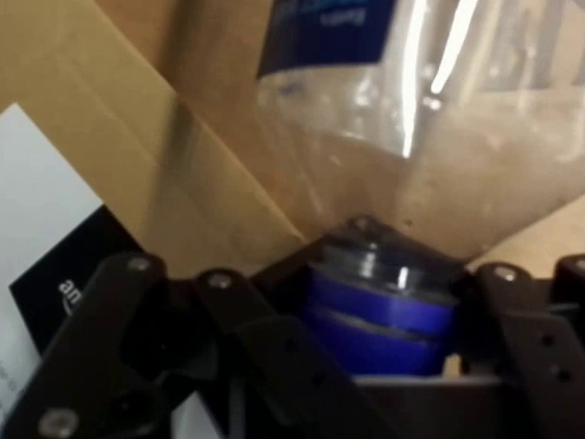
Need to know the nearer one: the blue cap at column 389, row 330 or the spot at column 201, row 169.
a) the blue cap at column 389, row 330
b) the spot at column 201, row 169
a
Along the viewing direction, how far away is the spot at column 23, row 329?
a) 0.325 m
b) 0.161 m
b
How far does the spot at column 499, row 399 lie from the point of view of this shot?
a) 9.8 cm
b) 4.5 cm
a
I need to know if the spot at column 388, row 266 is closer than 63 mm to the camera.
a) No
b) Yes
a
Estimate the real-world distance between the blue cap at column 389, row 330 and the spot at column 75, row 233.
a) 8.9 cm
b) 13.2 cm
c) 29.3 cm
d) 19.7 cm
a
